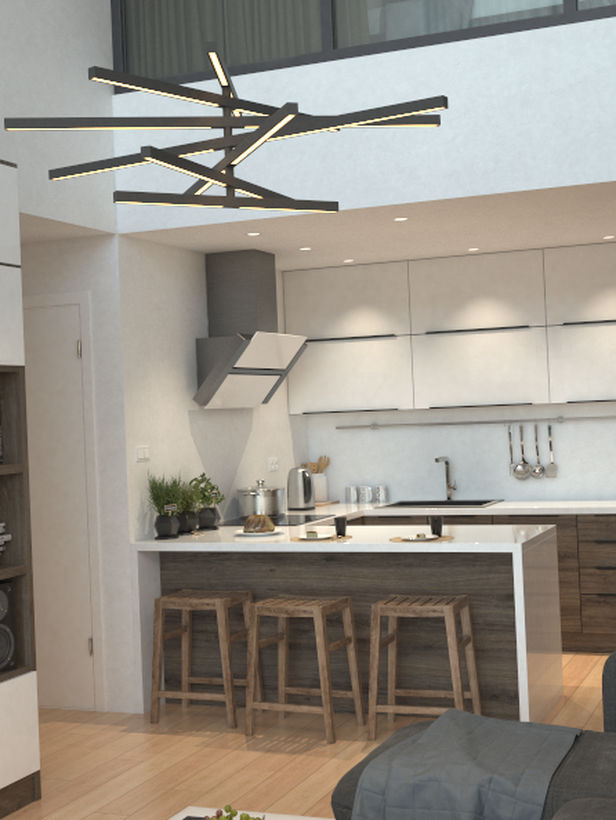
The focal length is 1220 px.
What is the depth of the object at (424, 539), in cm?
573.3
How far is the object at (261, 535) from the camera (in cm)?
626.8
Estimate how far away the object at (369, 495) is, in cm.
812.8
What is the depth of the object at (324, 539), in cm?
595.4
